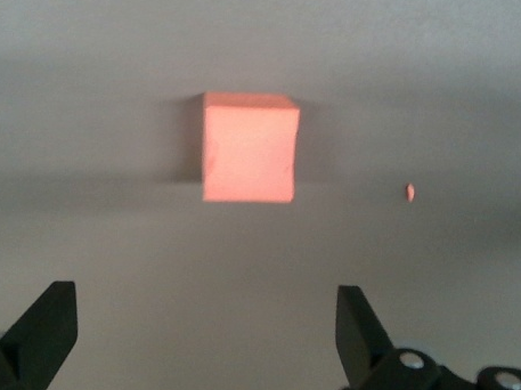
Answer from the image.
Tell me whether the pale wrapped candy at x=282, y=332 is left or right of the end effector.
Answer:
Not in this picture.
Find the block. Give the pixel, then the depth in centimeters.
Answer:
x=250, y=147, 27.4 cm
